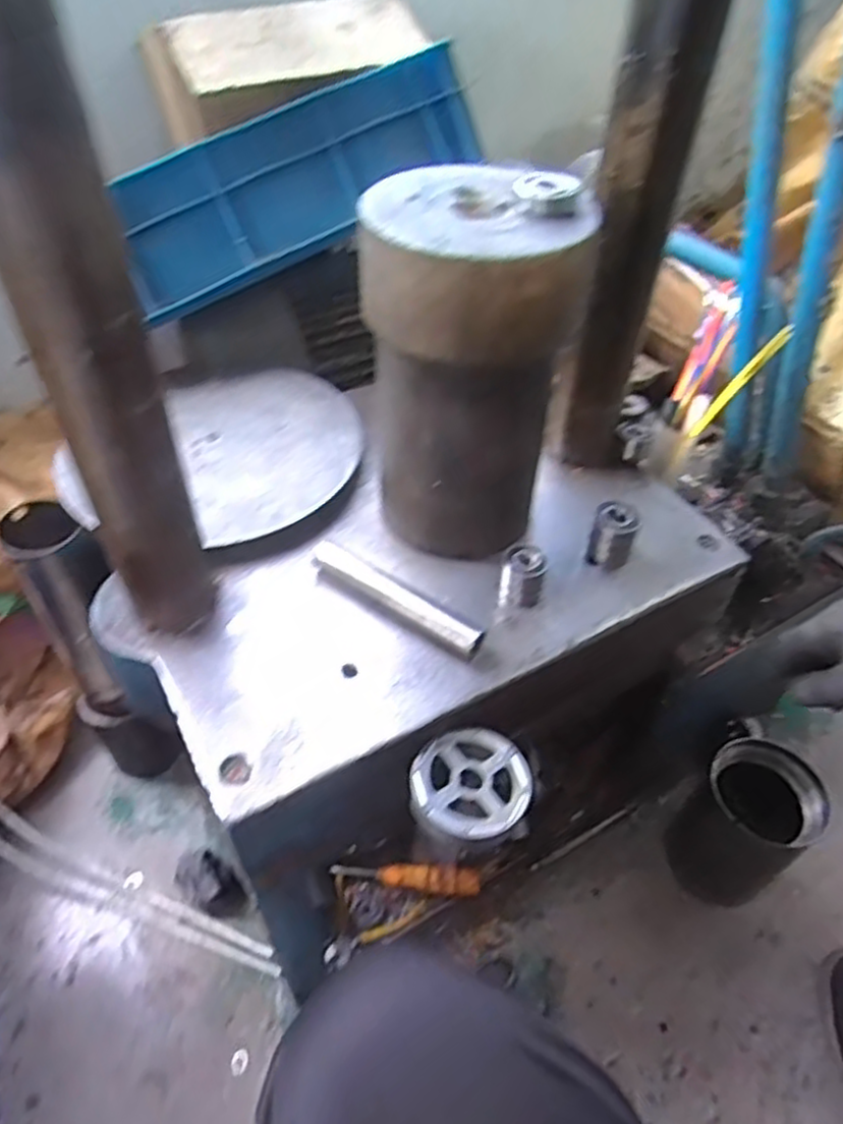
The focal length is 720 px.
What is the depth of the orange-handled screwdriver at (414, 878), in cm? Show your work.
Opposite edges: (331, 872), (481, 883)
True size parallel to the image plane ~ 16.9 cm
Apparent size = sqrt((481 - 331)**2 + (883 - 872)**2) = 150 px
Depth = focal length * true size / apparent size = 720 * 16.9 / 150 = 81.1 cm
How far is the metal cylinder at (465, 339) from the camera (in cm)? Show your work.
Opposite edges: (473, 164), (473, 561)
True size parallel to the image plane ~ 29.3 cm
Apparent size = 561 - 164 = 397 px
Depth = focal length * true size / apparent size = 720 * 29.3 / 397 = 53.1 cm
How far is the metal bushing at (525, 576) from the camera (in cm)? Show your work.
Opposite edges: (527, 544), (517, 608)
True size parallel to the image plane ~ 5.0 cm
Apparent size = sqrt((527 - 517)**2 + (608 - 544)**2) = 65 px
Depth = focal length * true size / apparent size = 720 * 5.0 / 65 = 55.4 cm
